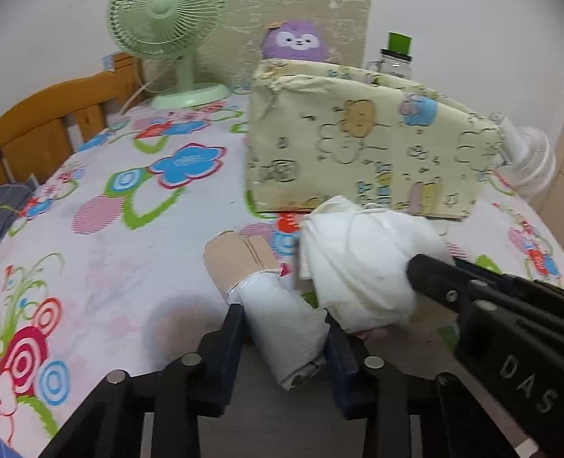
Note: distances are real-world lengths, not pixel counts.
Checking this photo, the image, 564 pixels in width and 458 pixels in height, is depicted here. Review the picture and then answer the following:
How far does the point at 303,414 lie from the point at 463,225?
21.0 centimetres

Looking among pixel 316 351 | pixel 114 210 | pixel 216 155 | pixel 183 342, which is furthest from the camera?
pixel 216 155

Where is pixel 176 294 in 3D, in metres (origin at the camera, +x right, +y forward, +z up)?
(-0.060, 0.133, -0.036)

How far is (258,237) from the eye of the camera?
14.4cm

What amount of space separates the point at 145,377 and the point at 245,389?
49mm

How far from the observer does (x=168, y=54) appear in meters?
0.335

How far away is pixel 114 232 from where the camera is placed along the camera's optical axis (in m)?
0.167

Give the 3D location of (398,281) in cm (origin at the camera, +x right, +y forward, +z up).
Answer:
(5.5, 11.0, -2.4)

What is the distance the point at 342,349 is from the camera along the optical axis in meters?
0.082

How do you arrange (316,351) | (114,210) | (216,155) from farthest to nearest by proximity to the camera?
(216,155) > (114,210) > (316,351)

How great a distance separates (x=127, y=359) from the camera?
0.100 metres

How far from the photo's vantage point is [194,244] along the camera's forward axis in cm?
16.3

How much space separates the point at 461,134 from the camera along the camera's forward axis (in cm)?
13.6

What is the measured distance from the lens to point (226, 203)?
0.195m

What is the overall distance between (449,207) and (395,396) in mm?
181

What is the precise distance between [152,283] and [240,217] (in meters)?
0.079

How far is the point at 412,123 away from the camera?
0.134m

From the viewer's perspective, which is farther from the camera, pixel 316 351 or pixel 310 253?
pixel 310 253

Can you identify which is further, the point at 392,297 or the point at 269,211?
the point at 269,211

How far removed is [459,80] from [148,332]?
35.78 inches

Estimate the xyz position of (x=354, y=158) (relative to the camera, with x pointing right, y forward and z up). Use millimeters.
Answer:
(46, 154, 45)

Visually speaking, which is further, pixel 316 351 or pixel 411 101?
pixel 411 101

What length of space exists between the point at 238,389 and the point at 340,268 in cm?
7.3
